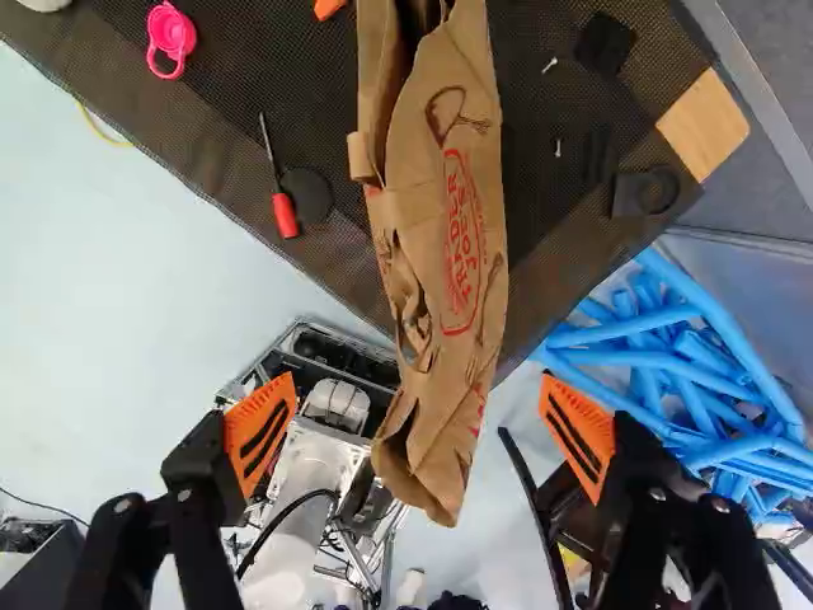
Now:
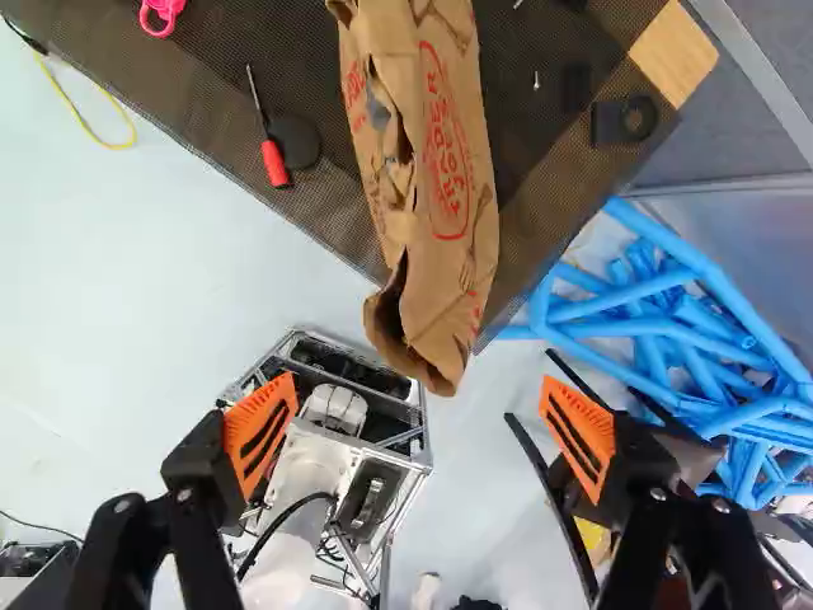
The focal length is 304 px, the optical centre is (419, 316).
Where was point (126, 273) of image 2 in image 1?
[129, 272]
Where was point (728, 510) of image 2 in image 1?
on the gripper
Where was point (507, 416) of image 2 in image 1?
[500, 430]
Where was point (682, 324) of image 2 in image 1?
[681, 358]
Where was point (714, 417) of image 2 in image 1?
[703, 449]
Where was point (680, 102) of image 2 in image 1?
[704, 175]
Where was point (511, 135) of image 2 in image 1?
[527, 200]
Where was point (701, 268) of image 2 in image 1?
[707, 308]
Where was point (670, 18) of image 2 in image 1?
[703, 88]
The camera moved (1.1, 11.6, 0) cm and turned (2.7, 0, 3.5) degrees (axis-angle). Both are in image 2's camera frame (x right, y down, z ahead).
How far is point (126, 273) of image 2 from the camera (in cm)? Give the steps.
Match in image 1: (129, 272)
Lens distortion: small
Corrected for the turn = (129, 272) rotated by (-2.7, 0, -3.5) degrees = (129, 304)
Shift in y = 304 - 273 = 31 px
Pixels from centre = 304 - 316 = -12 px
Depth = (focal length · move down - pixels from centre · move ahead) / shift = (304 · 11.6 - (-12) · 0) / 31 = (3526.4 - 0) / 31 = 3526.4 / 31 = 113.8 cm
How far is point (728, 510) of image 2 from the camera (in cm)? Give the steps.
Match in image 1: it moves with the camera, so can't triangulate
Estimated depth ≈ 9.5 cm
